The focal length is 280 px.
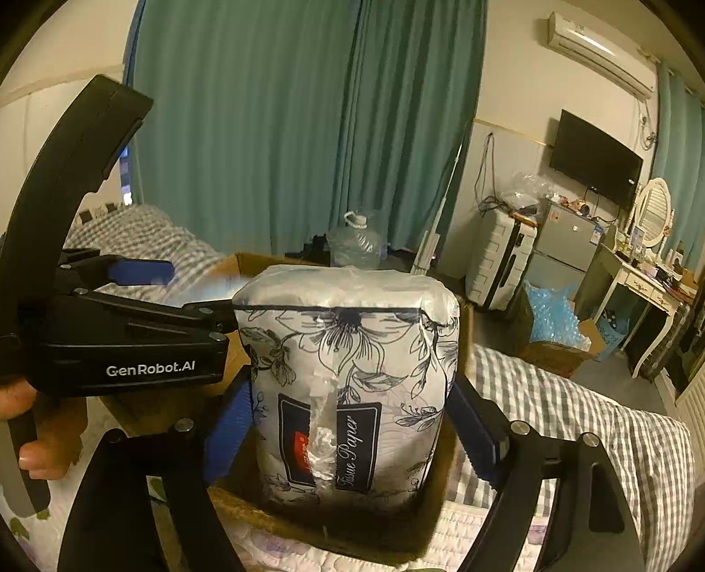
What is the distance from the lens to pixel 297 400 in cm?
9.2

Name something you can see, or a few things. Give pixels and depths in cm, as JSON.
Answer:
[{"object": "white tissue paper pack", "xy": [353, 380], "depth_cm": 9.0}]

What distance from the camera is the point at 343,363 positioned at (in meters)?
0.091

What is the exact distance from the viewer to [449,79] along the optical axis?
54.24 inches

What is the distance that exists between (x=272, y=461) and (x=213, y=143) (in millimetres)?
1201

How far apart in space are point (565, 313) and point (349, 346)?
1.366m

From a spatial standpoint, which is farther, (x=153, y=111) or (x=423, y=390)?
(x=153, y=111)

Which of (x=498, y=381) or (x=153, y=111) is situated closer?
(x=498, y=381)

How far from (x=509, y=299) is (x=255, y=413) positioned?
5.445 ft

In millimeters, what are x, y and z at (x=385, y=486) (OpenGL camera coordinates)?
(14, -85, -94)

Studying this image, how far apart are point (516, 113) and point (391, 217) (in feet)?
4.037

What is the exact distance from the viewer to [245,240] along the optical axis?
4.463ft

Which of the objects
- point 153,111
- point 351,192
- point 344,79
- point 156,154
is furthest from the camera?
point 351,192

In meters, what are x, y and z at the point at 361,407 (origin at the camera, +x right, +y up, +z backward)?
(0.003, -0.043, -0.091)

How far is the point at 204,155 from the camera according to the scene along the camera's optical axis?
922 millimetres

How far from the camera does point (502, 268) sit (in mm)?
1388

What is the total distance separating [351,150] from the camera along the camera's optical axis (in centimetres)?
184.4

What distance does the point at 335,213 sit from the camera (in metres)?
2.106
